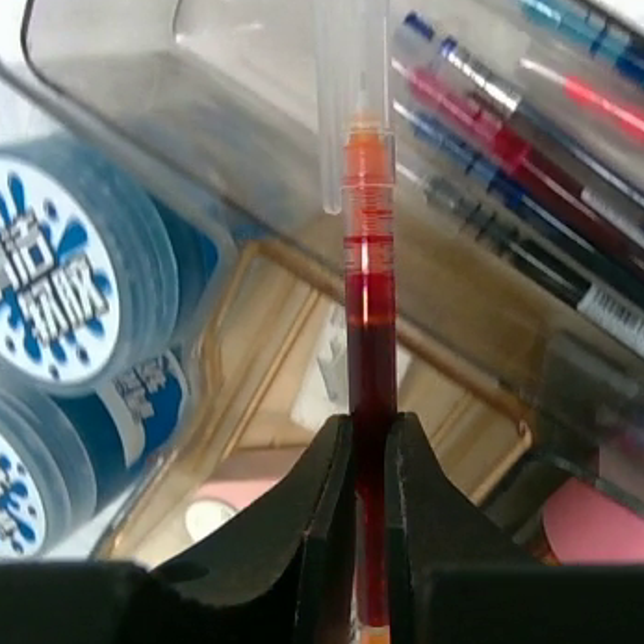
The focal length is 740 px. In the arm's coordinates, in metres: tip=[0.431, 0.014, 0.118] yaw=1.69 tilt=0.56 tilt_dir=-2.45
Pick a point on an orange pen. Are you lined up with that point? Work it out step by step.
Orange pen: pixel (368, 290)
Where the gripper would land: (459, 311)
Offset right in the picture ≈ 0.000 m
Offset up in the picture ≈ 0.030 m
Picture right, in the arm's axes = (cos(yaw), sin(yaw)) = (cos(1.69), sin(1.69)) = (-0.119, 0.993)
Picture up, in the arm's axes = (-sin(yaw), cos(yaw)) = (-0.993, -0.119)
Move = offset right × picture right + offset up × picture up = 0.000 × (-0.119, 0.993) + 0.030 × (-0.993, -0.119) = (-0.030, -0.004) m
Goal = tip + move = (0.431, 0.014) + (-0.030, -0.004) = (0.401, 0.010) m
Length of the move = √((-0.030)² + (-0.004)²) = 0.030 m
Lined up (within 0.02 m)? 0.030 ≥ 0.02, so no
